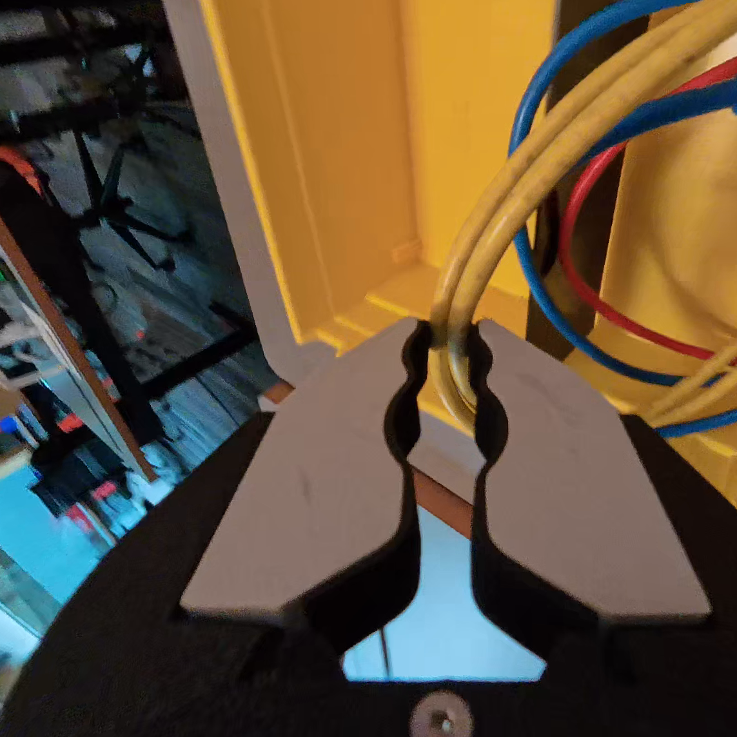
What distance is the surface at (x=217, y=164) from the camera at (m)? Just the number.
0.486
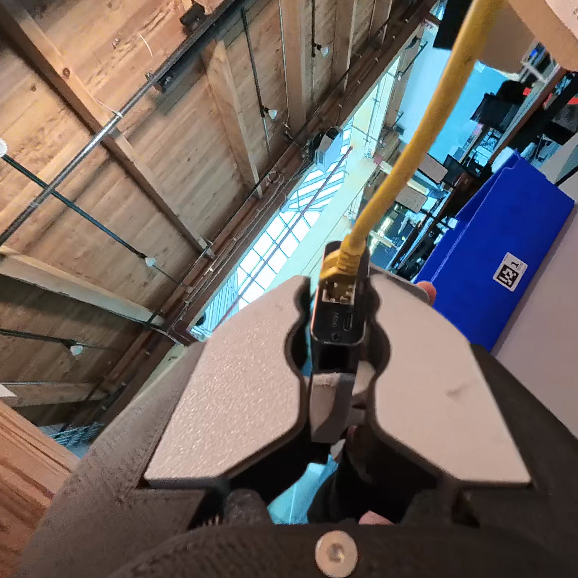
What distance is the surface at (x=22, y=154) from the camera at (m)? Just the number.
2.905
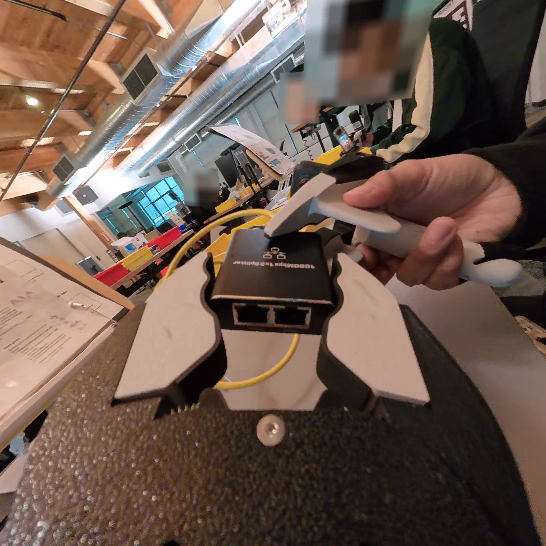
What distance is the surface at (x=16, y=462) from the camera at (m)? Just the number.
0.399
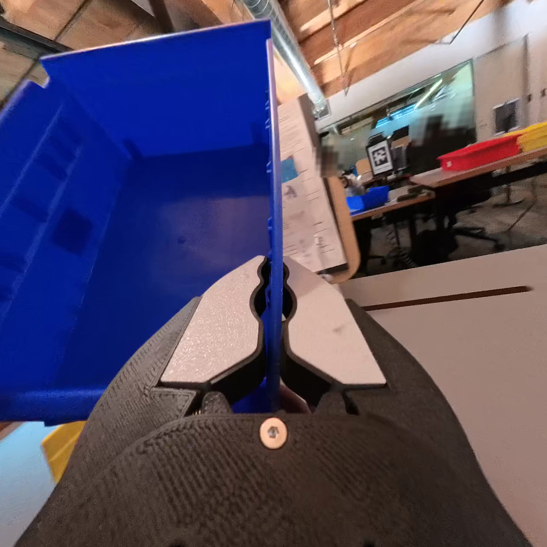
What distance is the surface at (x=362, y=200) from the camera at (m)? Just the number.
1.646
